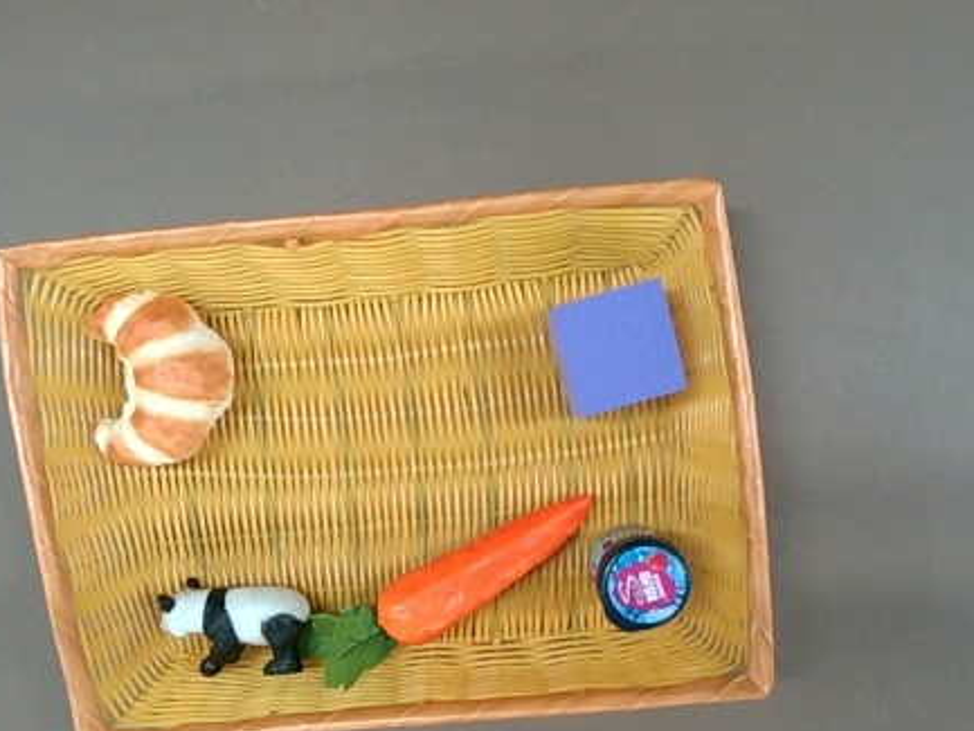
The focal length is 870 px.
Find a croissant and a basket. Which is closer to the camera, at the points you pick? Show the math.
Croissant: pixel (176, 358), depth ≈ 47.9 cm
Basket: pixel (401, 421), depth ≈ 52.9 cm
Depths: 47.9 < 52.9
Closer: croissant
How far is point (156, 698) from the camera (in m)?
0.51
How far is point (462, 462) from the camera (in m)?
0.53
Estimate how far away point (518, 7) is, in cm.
50.8
